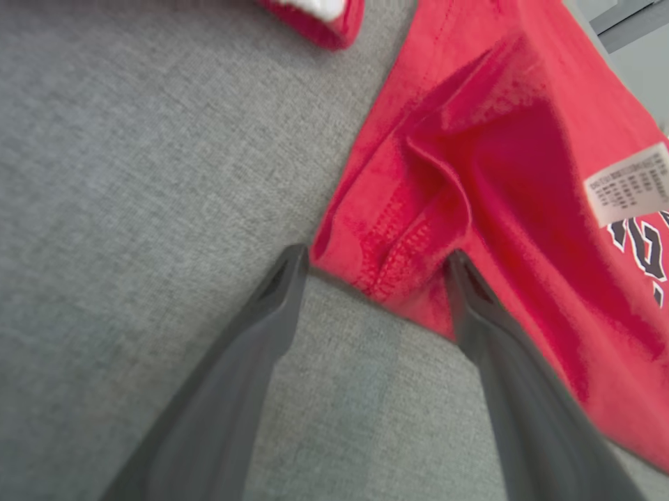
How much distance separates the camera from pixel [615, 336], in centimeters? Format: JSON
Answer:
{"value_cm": 14.8}
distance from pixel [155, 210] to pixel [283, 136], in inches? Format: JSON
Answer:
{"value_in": 1.5}
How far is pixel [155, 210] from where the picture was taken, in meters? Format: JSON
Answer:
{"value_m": 0.083}
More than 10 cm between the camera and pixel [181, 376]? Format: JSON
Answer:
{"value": false}
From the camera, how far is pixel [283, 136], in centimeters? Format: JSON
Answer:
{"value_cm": 9.8}
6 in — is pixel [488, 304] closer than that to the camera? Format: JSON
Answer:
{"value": true}
